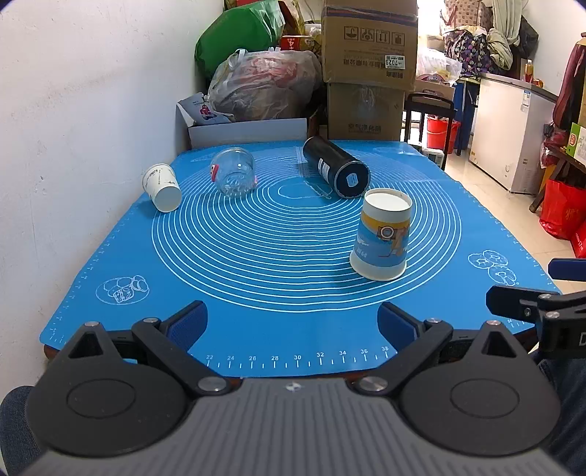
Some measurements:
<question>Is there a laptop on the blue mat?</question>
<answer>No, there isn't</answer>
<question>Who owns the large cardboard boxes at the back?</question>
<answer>I can't tell from the photo who owns them.</answer>
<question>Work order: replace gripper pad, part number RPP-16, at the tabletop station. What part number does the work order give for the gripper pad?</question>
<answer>The work order gives the part number as RPP-16.</answer>
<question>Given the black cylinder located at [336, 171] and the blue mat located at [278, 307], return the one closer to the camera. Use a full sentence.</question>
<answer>Between the black cylinder located at [336, 171] and the blue mat located at [278, 307], the one that comes first in depth is the blue mat.</answer>
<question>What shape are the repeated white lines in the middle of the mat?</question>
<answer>Concentric rings</answer>
